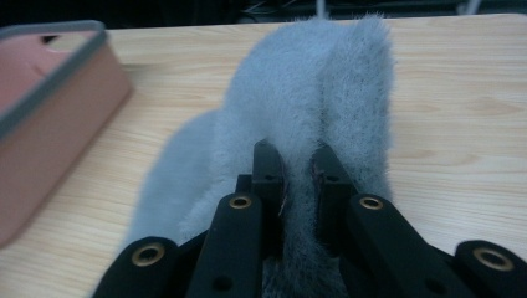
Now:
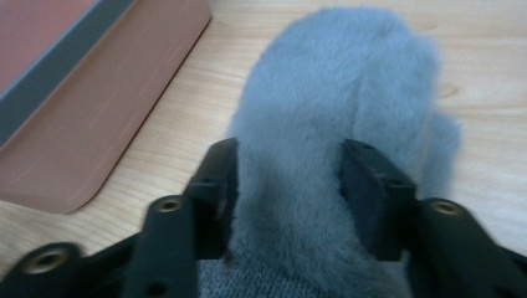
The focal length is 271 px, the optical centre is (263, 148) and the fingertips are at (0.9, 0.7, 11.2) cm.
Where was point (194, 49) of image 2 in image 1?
[114, 114]
